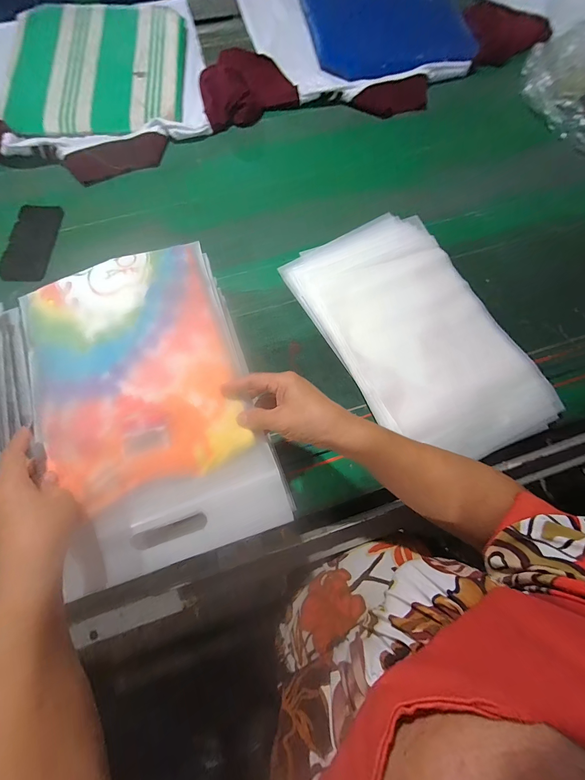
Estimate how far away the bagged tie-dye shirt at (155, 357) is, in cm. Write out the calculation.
Edge pixels: (89, 268), (184, 560)
Physical size: about 35.1 cm
Apparent size = sqrt((184 - 89)^2 + (560 - 268)^2) = 307 px
Focal length: about 300 px
Distance = focal length * physical size / apparent size = 300 * 35.1 / 307 = 34.3 cm
